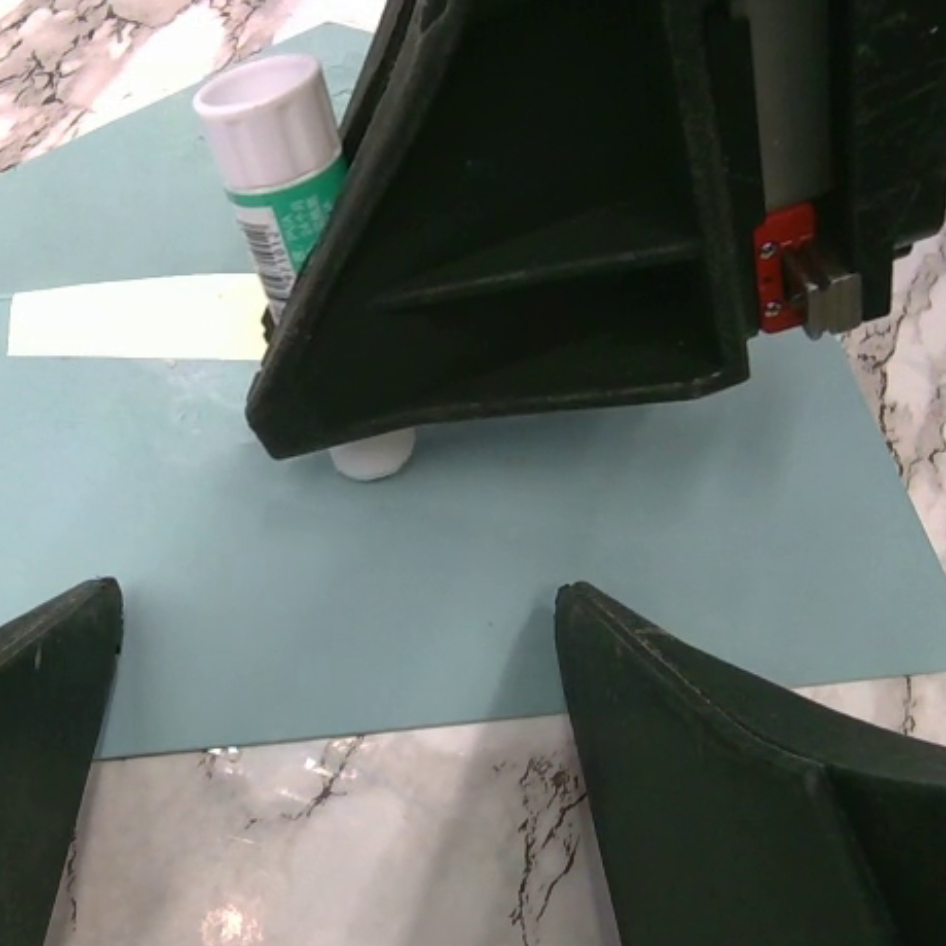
Seen from the camera, of the small white cap located at 266,110 and the teal envelope located at 307,603 the further one is the teal envelope.
To grasp the small white cap located at 266,110, the gripper must open about 0.7 inches.
